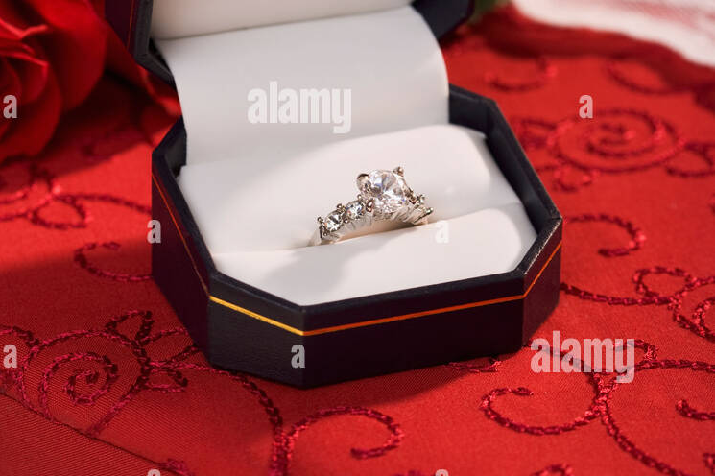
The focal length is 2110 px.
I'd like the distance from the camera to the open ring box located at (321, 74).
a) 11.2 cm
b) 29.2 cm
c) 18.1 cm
b
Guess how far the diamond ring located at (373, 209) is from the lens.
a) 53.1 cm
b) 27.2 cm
b
